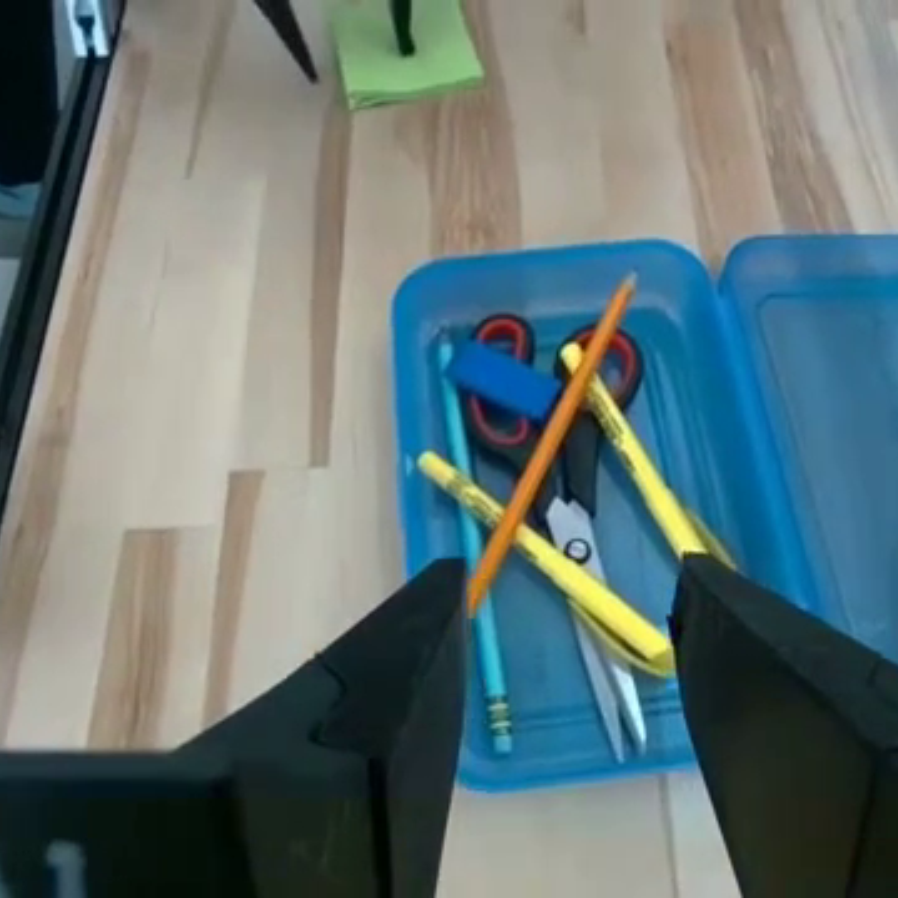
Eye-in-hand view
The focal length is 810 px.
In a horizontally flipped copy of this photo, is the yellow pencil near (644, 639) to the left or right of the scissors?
Left.
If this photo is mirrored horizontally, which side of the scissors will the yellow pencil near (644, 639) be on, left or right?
Left.
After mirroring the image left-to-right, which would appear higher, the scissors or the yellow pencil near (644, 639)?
The scissors.
